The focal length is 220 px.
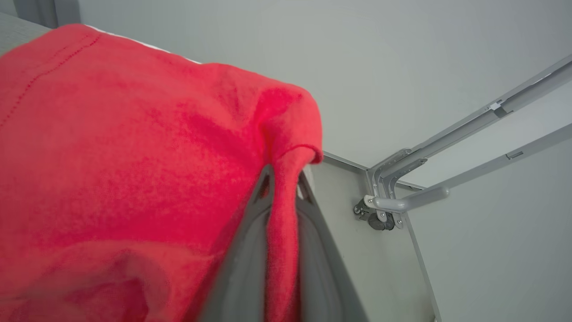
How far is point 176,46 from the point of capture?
0.474m

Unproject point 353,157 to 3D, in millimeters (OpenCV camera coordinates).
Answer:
(267, 1, 846)

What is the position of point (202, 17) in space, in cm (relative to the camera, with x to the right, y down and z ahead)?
(-16.1, -27.5, 42.9)

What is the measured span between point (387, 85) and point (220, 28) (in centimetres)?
43.0

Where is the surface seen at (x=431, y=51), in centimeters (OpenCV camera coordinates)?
(34.4, -24.7, 50.5)

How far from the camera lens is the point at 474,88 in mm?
569

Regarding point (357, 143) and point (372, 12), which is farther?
point (357, 143)

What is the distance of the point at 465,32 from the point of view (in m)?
0.468

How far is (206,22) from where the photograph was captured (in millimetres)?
438

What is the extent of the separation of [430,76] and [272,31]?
0.417 m

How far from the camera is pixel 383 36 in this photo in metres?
0.478

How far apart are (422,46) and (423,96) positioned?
0.160 metres

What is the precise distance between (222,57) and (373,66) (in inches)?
14.17

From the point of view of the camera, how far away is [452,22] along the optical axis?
44.9cm

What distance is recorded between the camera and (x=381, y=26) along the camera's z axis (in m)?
0.460

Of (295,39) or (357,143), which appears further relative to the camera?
(357,143)

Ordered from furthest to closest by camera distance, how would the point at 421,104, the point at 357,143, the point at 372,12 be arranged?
the point at 357,143
the point at 421,104
the point at 372,12

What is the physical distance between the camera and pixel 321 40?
1.583ft

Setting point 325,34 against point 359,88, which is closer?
point 325,34

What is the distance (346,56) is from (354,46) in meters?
0.027

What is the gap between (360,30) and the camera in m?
0.466

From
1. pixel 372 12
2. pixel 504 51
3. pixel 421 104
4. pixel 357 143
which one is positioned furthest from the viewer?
pixel 357 143

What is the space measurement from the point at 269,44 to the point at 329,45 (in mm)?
135
